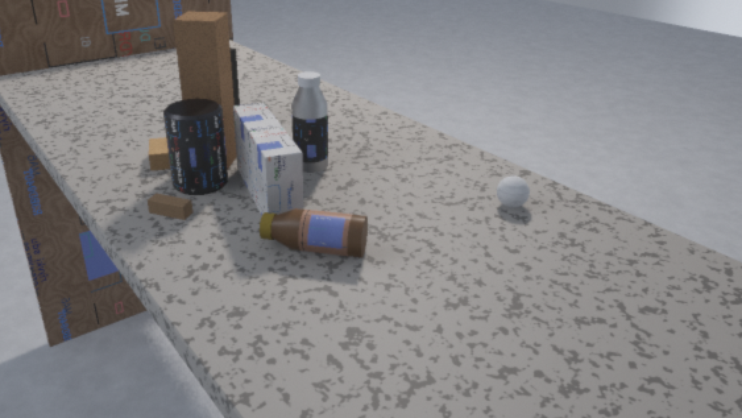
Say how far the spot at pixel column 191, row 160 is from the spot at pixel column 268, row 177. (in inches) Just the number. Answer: 5
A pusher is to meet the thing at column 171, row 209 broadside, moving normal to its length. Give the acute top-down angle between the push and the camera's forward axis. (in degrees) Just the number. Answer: 18
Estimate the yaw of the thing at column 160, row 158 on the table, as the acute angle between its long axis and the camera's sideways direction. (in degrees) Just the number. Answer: 73
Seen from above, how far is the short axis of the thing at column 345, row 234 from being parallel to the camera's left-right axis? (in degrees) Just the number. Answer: 82
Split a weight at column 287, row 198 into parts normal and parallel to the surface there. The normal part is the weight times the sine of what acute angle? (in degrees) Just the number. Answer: 0
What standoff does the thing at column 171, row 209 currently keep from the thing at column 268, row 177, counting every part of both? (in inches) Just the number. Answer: 3
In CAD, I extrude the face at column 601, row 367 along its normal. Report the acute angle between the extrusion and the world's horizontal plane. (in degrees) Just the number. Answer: 90
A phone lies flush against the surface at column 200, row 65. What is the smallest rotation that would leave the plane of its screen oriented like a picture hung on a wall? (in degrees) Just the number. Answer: 0
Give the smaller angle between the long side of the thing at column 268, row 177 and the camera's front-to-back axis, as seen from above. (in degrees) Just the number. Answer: 23
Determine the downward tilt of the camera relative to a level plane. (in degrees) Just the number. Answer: 29
